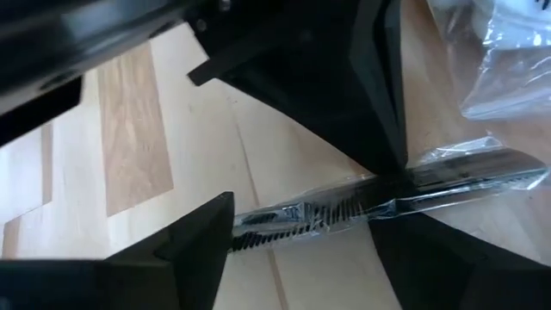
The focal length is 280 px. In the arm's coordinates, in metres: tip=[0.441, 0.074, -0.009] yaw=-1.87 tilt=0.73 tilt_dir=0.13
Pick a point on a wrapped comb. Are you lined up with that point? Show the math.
Wrapped comb: at (362, 207)
Where the gripper would land, going straight down: (303, 204)
Gap right in the picture ~ 0.022 m
Gap up in the picture ~ -0.003 m
Picture right, in the arm's axes = (cos(yaw), sin(yaw)) = (cos(-1.87), sin(-1.87)) = (-0.295, -0.956)
Picture up, in the arm's axes = (-sin(yaw), cos(yaw)) = (0.956, -0.295)
Move = gap right * picture right + gap up * picture up = 0.022 * (-0.295, -0.956) + (-0.003) * (0.956, -0.295) = (-0.009, -0.020) m
Goal = tip + move = (0.441, 0.074) + (-0.009, -0.020) = (0.432, 0.054) m
Length of the move = sqrt((-0.009)**2 + (-0.020)**2) = 0.022 m
Lined up (within 0.02 m)? 0.022 >= 0.02, so no
